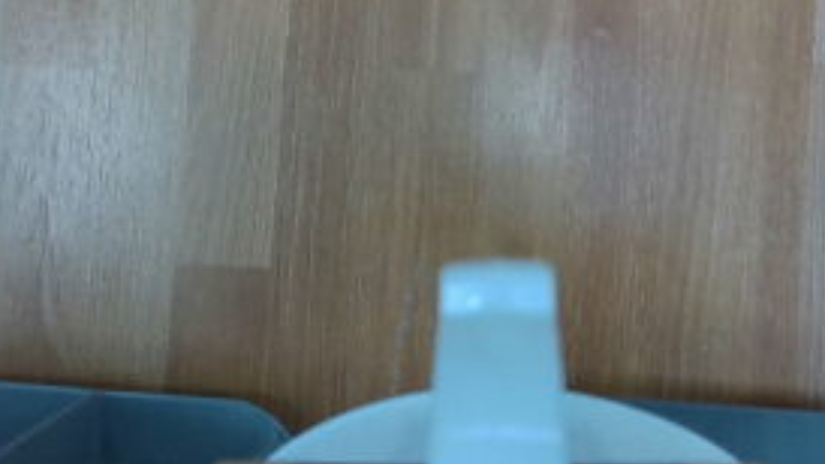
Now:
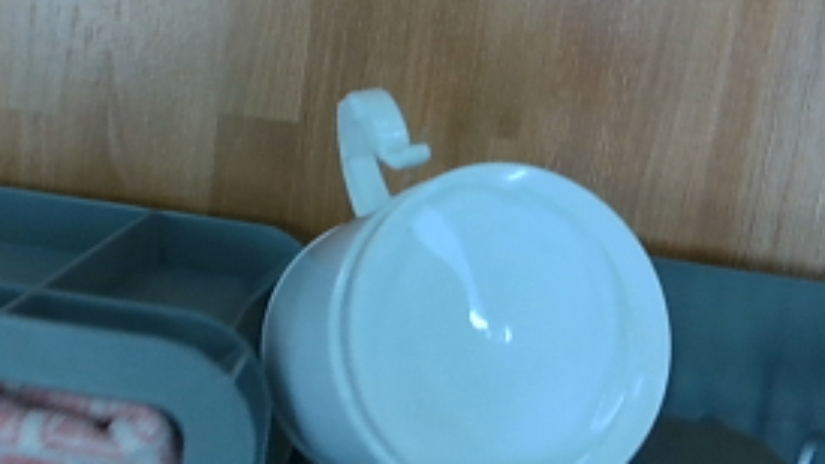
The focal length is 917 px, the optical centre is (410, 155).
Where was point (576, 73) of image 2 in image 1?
[591, 185]
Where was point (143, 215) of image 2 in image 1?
[80, 398]
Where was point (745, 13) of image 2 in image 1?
[775, 103]
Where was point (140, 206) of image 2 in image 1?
[78, 387]
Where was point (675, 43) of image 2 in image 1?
[701, 143]
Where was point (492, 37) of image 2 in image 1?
[489, 150]
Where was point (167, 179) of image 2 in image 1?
[113, 348]
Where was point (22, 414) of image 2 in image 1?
out of view
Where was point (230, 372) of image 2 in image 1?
out of view
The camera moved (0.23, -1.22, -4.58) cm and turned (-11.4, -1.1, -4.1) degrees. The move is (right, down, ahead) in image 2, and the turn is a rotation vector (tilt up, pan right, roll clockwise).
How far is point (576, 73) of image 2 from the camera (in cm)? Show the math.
Match in image 1: (591, 185)
Lens distortion: small
With the camera's turn undone = (591, 185) rotated by (11.4, 1.1, 4.1) degrees = (616, 15)
Shift in y = 15 - 73 = -58 px
Pixels from centre = 15 - 155 = -140 px
Depth = (focal length · move down - pixels from centre · move ahead) / shift = (917 · (-1.22) - (-140) · (-4.58)) / (-58) = (-1118.74 - 641.2) / (-58) = -1759.94 / (-58) = 30.3 cm
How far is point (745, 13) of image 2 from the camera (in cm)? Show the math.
Match in image 1: (775, 103)
Lens distortion: small
With the camera's turn undone = (775, 103) rotated by (11.4, 1.1, 4.1) degrees = (816, -57)
Shift in x = 816 - 745 = 71 px
Pixels from centre = 816 - 410 = 406 px
Depth = (focal length · move right - pixels from centre · move ahead) / shift = (917 · 0.23 - 406 · (-4.58)) / 71 = (210.91 - (-1859.48)) / 71 = 2070.39 / 71 = 29.2 cm
